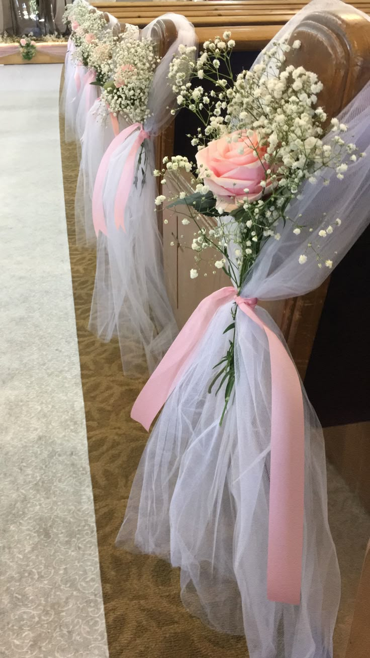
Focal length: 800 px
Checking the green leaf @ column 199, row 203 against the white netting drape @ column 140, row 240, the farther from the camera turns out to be the white netting drape.
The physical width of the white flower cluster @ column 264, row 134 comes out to 204mm.
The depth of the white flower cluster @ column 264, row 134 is 851mm.
